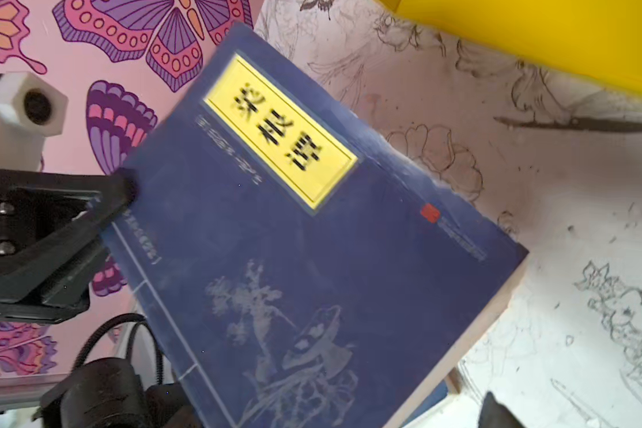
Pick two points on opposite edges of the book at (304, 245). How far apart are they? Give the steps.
True size ≈ 12.9 cm
Edge pixels: (185, 391), (388, 144)
Apparent size = √((388 - 185)² + (391 - 144)²) = 320 px
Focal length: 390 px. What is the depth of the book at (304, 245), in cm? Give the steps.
Depth = focal length · true size / apparent size = 390 · 12.9 / 320 = 15.7 cm
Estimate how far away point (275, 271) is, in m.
0.169
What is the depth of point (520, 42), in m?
0.241
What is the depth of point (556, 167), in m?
0.224
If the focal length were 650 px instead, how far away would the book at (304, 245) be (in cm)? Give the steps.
Depth = focal length · true size / apparent size = 650 · 12.9 / 320 = 26.2 cm
